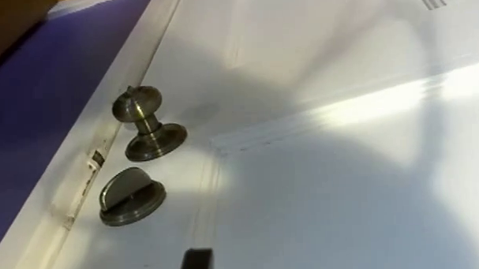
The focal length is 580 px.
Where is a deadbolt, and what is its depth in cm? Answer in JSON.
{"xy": [132, 195], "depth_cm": 52.1}
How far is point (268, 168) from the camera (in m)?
0.540
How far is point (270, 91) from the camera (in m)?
0.647
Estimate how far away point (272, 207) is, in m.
0.486
